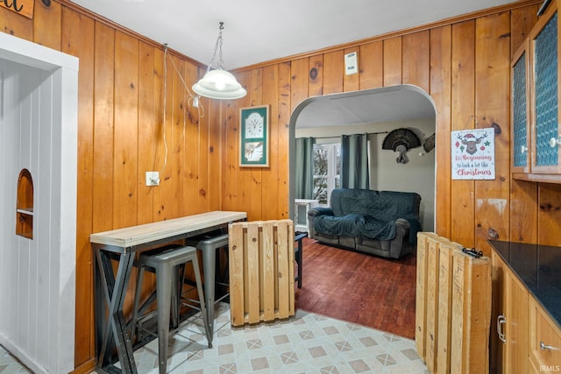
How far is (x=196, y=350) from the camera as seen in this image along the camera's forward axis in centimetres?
187

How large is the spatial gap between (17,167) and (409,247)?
4543 millimetres

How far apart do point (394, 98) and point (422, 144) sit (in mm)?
1647

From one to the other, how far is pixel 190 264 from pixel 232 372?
1.04 meters

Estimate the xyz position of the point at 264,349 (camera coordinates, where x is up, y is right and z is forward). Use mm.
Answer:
(-1109, -111, 1888)

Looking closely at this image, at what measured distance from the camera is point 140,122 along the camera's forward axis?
2.03 m

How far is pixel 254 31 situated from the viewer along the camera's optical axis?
76.3 inches

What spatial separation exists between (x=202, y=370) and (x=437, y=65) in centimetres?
248

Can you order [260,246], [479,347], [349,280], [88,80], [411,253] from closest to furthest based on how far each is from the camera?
[479,347], [88,80], [260,246], [349,280], [411,253]

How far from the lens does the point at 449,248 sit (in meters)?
1.49

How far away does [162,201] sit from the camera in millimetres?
2211

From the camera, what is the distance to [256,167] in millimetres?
2580

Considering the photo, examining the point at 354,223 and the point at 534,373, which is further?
the point at 354,223

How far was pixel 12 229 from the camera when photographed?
6.04 feet

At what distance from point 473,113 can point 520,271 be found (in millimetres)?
1026

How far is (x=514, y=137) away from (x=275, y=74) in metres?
1.79

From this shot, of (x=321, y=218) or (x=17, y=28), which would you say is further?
(x=321, y=218)

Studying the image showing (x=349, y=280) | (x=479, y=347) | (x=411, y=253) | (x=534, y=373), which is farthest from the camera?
(x=411, y=253)

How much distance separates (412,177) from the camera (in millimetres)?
5113

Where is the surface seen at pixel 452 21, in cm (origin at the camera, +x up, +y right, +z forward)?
(108, 112, 180)

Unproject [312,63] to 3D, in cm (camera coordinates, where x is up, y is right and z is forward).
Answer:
(103, 27, 230)

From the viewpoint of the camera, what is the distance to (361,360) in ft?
5.80
